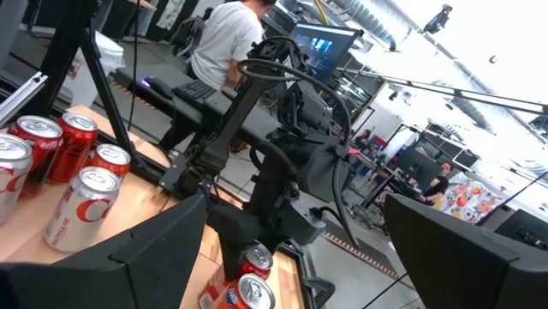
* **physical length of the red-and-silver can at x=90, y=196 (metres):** 0.13
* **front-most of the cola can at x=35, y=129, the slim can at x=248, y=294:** slim can
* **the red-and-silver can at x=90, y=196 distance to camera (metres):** 0.38
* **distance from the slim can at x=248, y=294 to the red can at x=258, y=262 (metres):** 0.06
